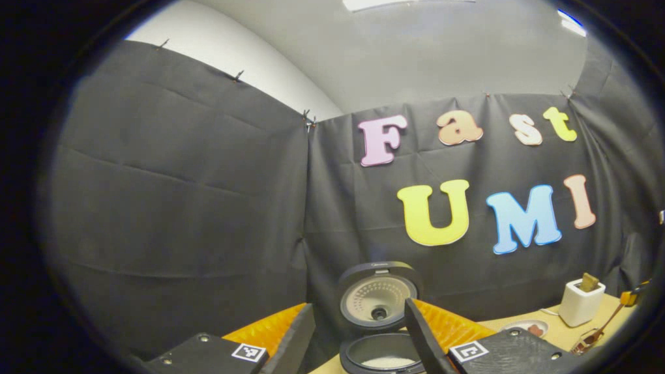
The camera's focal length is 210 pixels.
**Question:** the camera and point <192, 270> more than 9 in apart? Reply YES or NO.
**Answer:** YES.

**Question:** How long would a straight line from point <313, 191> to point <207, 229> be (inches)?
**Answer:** 27.1 in.

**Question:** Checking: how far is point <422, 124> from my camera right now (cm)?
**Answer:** 110.0 cm.

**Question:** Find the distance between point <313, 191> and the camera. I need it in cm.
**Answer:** 126.4 cm.

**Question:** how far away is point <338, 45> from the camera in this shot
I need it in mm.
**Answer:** 2162 mm.

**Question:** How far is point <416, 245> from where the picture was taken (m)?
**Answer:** 0.864 m.

